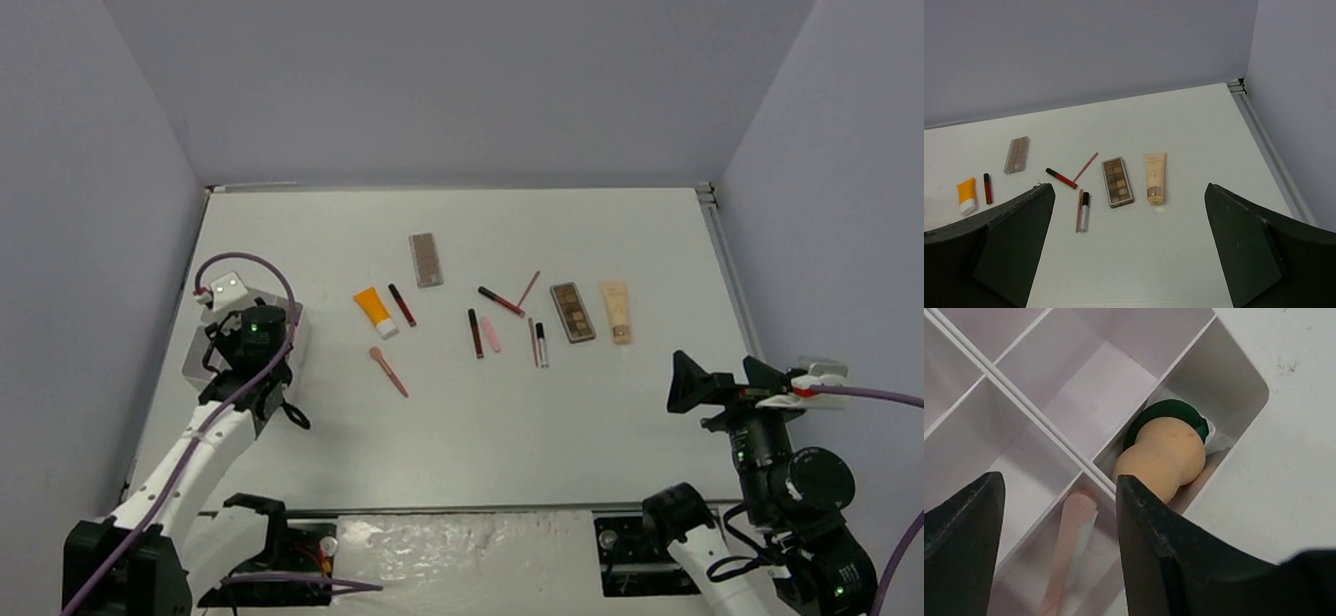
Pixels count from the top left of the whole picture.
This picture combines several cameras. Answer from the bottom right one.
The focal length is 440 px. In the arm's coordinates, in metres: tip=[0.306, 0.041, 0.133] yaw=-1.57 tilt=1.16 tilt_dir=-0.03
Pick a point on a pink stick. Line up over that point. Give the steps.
Pink stick: pixel (1063, 571)
Going straight down, the gripper lands at: (1055, 501)
Offset right in the image ~ 0.005 m
Offset up in the image ~ -0.031 m
Image right, in the arm's axes = (cos(yaw), sin(yaw)) = (cos(-1.57), sin(-1.57)) = (0.001, -1.000)
Image up, in the arm's axes = (-sin(yaw), cos(yaw)) = (1.000, 0.001)
Move = offset right * image right + offset up * image up = 0.005 * (0.001, -1.000) + (-0.031) * (1.000, 0.001) = (-0.031, -0.005) m
Target = tip + move = (0.306, 0.041) + (-0.031, -0.005) = (0.275, 0.036) m
Distance to move = sqrt((-0.031)**2 + (-0.005)**2) = 0.031 m
Lined up before the move (within 0.02 m)? 0.031 >= 0.02, so no
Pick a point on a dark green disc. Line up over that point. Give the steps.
Dark green disc: pixel (1182, 409)
Going straight down, the gripper lands at: (1055, 501)
Offset right in the image ~ 0.070 m
Offset up in the image ~ 0.055 m
Image right, in the arm's axes = (cos(yaw), sin(yaw)) = (cos(-1.57), sin(-1.57)) = (0.001, -1.000)
Image up, in the arm's axes = (-sin(yaw), cos(yaw)) = (1.000, 0.001)
Move = offset right * image right + offset up * image up = 0.070 * (0.001, -1.000) + 0.055 * (1.000, 0.001) = (0.055, -0.070) m
Target = tip + move = (0.306, 0.041) + (0.055, -0.070) = (0.361, -0.029) m
Distance to move = sqrt(0.055**2 + (-0.070)**2) = 0.089 m
Lined up before the move (within 0.02 m)? 0.089 >= 0.02, so no
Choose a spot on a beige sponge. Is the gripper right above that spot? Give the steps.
Beige sponge: pixel (1165, 460)
Going straight down, the gripper lands at: (1055, 501)
Offset right in the image ~ 0.052 m
Offset up in the image ~ 0.021 m
Image right, in the arm's axes = (cos(yaw), sin(yaw)) = (cos(-1.57), sin(-1.57)) = (0.001, -1.000)
Image up, in the arm's axes = (-sin(yaw), cos(yaw)) = (1.000, 0.001)
Move = offset right * image right + offset up * image up = 0.052 * (0.001, -1.000) + 0.021 * (1.000, 0.001) = (0.021, -0.052) m
Target = tip + move = (0.306, 0.041) + (0.021, -0.052) = (0.327, -0.011) m
Distance to move = sqrt(0.021**2 + (-0.052)**2) = 0.056 m
Lined up (within 0.02 m)? 0.056 >= 0.02, so no
